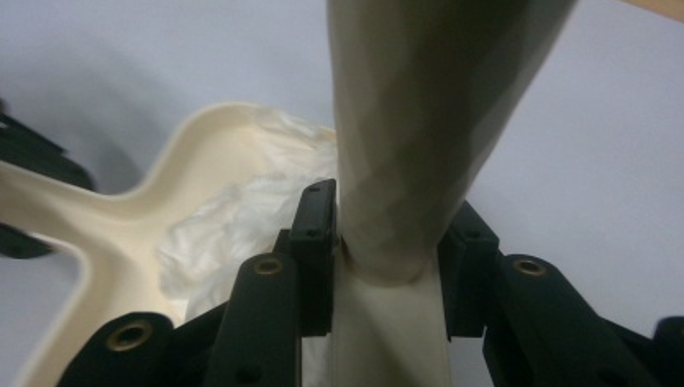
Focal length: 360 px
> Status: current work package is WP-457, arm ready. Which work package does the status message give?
WP-457
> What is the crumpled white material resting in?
A cream dustpan-like tray
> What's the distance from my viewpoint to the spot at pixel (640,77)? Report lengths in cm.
23.8
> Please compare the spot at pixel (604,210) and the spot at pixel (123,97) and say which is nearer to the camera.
spot at pixel (604,210)
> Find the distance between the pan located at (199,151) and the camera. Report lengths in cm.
19.2
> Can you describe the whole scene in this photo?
Black gripper jaws hold a cream-coloured object with a faceted surface upright in the foreground. Behind it is a cream dustpan-like tray with crumpled white material in it, and black parts of what looks like another gripper are at the left edge. The surface underneath is pale and plain.
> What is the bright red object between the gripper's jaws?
The object between the jaws is cream-coloured, not bright red.
